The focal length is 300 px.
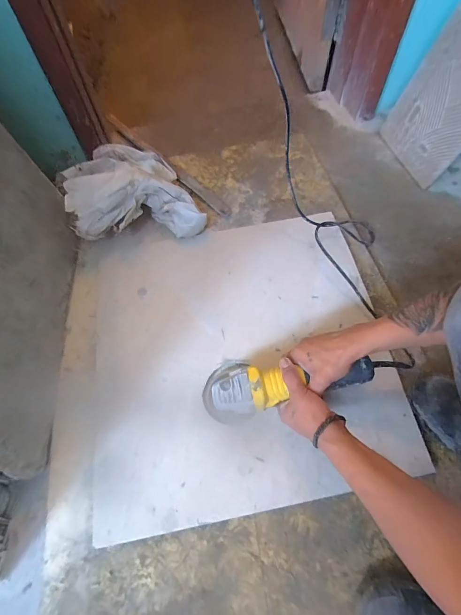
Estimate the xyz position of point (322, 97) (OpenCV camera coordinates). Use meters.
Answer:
(0.313, -0.713, 1.027)

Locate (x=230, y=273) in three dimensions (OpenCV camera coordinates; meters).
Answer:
(-0.001, -0.078, 0.693)

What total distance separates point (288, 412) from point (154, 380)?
0.274m

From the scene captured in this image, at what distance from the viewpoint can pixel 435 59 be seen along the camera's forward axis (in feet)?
2.436

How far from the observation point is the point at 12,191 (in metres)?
0.580

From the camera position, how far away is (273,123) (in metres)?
1.059

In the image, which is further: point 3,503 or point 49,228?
point 49,228

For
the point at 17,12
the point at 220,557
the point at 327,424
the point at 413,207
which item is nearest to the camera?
the point at 327,424

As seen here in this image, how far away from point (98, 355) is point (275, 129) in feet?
3.066

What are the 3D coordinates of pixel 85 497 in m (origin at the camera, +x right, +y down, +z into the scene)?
(-0.243, 0.318, 0.506)

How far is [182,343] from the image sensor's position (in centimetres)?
62.8

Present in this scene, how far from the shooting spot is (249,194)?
0.824 meters

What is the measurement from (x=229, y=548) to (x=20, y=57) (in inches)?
40.20

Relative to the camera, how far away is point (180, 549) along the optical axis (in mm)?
471

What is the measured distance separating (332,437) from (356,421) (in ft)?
0.548

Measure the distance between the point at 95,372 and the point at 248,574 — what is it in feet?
1.411

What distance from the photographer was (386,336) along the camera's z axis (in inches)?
16.78

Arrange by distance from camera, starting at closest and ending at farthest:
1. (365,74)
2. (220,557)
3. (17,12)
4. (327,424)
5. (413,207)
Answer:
(327,424), (220,557), (17,12), (413,207), (365,74)

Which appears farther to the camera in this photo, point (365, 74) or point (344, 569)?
point (365, 74)

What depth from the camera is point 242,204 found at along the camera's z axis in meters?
0.805

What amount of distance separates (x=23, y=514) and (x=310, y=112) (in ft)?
4.090

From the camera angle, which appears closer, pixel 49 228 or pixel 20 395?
pixel 20 395

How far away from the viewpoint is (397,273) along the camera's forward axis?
70.2 centimetres
